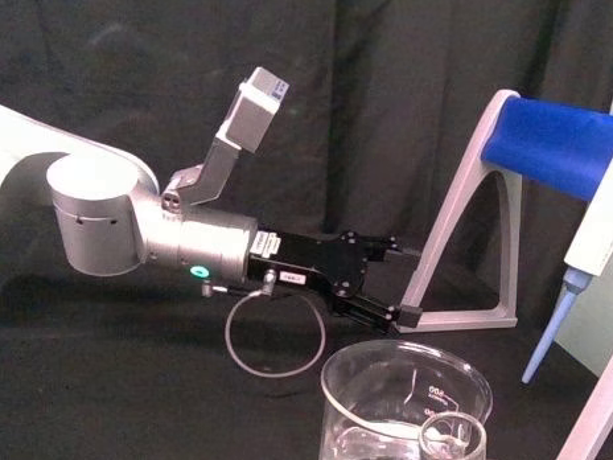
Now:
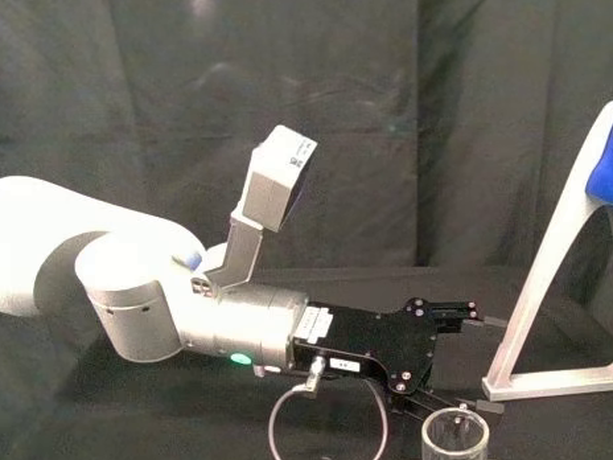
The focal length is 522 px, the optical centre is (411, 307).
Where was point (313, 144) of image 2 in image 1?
[285, 86]
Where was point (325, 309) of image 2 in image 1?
[274, 234]
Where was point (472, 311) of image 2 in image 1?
[393, 243]
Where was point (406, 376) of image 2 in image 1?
[345, 284]
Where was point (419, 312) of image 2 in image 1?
[351, 241]
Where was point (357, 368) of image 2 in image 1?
[303, 280]
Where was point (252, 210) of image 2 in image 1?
[236, 131]
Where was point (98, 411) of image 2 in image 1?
[36, 333]
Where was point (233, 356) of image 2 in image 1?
[193, 268]
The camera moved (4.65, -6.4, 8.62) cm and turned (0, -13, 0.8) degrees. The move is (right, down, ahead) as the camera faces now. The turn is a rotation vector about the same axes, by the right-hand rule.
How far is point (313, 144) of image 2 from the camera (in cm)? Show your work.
Same point in image 1: (285, 86)
Lens distortion: small
Without the rotation = (285, 86) rotated by (0, 13, -0.8) degrees = (403, 93)
Disparity in x = 403 - 313 = 90 px
Pixels from centre = 403 - 411 = -8 px
Depth = (focal length * move right - pixels from centre * move ahead) / disparity = (522 * 4.65 - (-8) * 8.62) / 90 = (2427.3 - (-68.96)) / 90 = 2496.26 / 90 = 27.7 cm
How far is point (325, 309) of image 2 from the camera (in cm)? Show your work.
Same point in image 1: (274, 234)
Lens distortion: small
Without the rotation = (274, 234) rotated by (0, 13, -0.8) degrees = (394, 237)
Disparity in y = 237 - 309 = -72 px
Pixels from centre = 237 - 307 = -70 px
Depth = (focal length * move down - pixels from centre * move ahead) / disparity = (522 * (-6.4) - (-70) * 8.62) / (-72) = (-3340.8 - (-603.4)) / (-72) = -2737.4 / (-72) = 38.0 cm
